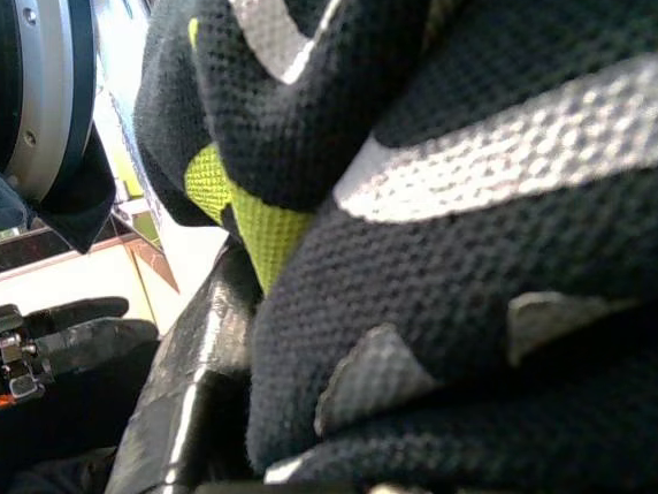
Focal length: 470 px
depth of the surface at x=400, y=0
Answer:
2.1 inches
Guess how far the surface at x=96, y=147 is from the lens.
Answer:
15.2 inches
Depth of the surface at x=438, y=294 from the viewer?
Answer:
2.1 inches
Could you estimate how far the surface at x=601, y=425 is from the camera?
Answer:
2.3 inches
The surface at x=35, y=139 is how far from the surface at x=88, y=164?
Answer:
1.9 inches
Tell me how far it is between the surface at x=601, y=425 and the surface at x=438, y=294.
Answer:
1.1 inches
